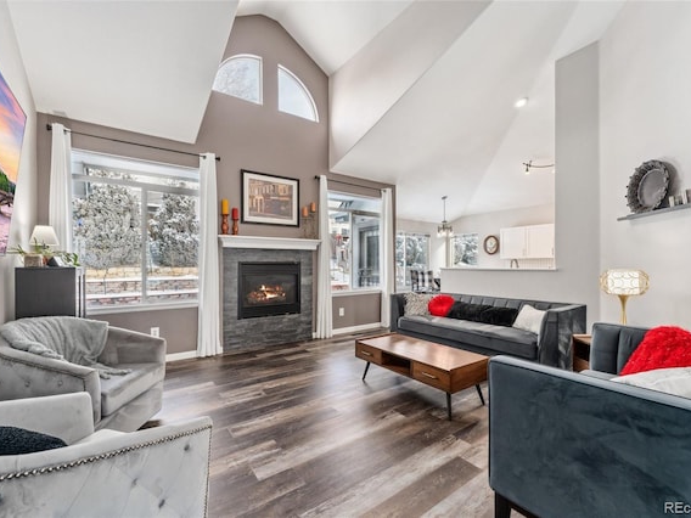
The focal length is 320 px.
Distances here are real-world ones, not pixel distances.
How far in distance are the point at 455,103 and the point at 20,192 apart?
4810mm

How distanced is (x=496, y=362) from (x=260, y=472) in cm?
143

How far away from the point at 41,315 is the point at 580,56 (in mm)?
6089

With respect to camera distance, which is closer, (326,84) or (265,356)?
(265,356)

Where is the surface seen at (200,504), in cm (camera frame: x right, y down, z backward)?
(-48, 81, -108)

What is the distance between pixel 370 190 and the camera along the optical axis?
18.8 feet

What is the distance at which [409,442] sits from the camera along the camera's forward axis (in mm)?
2110

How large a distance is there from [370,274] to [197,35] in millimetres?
4234

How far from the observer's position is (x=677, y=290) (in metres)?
2.83

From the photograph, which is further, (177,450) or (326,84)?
(326,84)

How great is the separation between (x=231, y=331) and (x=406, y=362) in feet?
8.07

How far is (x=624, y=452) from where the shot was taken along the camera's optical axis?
3.44 feet

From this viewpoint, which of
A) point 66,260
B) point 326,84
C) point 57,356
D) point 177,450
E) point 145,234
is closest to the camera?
point 177,450

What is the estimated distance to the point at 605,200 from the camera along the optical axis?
12.0ft

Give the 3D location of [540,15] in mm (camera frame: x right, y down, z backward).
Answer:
(2155, -2685, -3505)

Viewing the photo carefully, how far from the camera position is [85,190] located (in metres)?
3.70

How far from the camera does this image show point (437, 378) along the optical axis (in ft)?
8.10

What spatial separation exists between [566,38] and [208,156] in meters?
4.61

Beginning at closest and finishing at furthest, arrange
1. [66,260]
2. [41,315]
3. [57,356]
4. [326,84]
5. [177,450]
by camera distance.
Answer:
1. [177,450]
2. [57,356]
3. [41,315]
4. [66,260]
5. [326,84]

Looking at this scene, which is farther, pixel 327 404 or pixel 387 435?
pixel 327 404

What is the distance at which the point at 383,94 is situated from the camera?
169 inches

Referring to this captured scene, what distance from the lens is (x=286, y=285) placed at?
4803mm

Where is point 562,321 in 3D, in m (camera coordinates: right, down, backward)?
(2.08, 0.60, -3.03)
